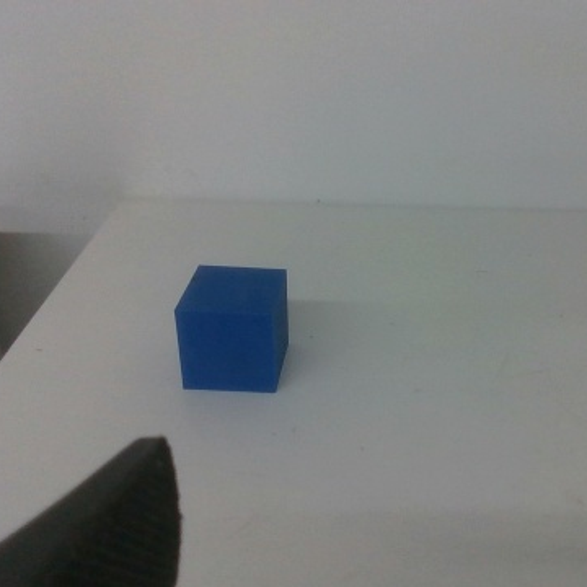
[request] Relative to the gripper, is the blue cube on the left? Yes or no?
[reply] Yes
